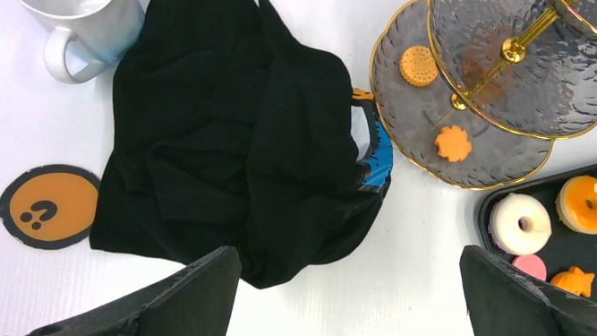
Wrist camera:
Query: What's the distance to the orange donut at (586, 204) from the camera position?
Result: Along the camera's viewing axis, the orange donut at (586, 204) is 44.9 centimeters out.
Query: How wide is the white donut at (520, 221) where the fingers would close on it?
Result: Side to side, the width of the white donut at (520, 221) is about 6.9 centimeters.
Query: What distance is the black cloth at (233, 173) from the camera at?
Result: In this image, the depth of the black cloth at (233, 173) is roughly 35.5 centimeters.
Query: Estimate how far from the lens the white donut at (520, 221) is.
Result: As far as I can tell, the white donut at (520, 221) is 44.4 centimeters from the camera.
